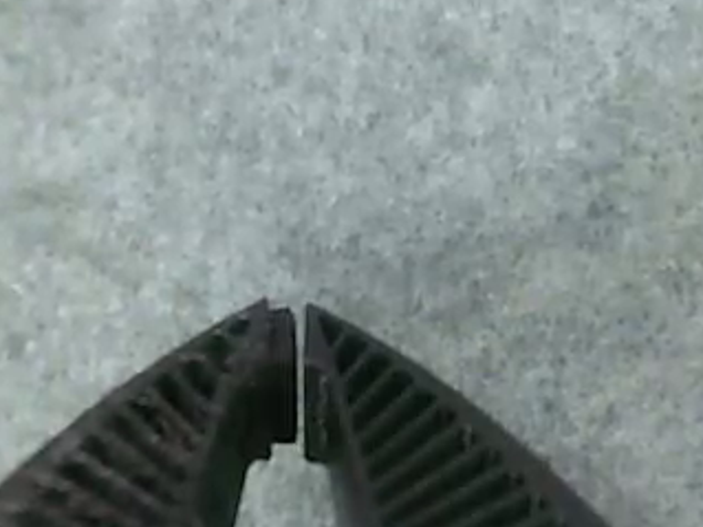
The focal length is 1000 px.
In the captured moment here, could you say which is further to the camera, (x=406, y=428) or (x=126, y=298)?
(x=126, y=298)

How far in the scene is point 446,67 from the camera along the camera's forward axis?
13.7 cm

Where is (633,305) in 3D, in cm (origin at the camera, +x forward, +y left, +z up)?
(13.8, -3.9, -0.6)

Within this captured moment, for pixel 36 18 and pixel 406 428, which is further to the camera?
pixel 36 18

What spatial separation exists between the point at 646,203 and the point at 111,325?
0.075 meters

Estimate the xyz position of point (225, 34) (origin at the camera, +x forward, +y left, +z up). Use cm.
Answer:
(13.6, 1.7, 3.2)

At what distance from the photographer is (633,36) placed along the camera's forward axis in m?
0.138

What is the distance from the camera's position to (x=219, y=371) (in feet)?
0.379

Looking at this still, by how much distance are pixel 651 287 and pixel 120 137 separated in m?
0.076

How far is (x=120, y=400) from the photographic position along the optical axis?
0.108m

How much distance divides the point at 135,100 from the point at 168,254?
2.2cm

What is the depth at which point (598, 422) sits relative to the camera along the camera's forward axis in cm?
13.8

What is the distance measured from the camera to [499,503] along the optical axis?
0.096 metres

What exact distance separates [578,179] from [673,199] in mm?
13

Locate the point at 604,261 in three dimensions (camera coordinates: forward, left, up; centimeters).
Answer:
(13.8, -3.5, 0.0)

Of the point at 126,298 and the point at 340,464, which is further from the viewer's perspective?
the point at 126,298

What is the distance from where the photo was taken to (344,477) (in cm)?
10.4

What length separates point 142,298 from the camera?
0.446 feet

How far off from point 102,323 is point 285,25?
0.156 ft

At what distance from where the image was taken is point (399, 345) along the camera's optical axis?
0.449 ft

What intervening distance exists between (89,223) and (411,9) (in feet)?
0.174
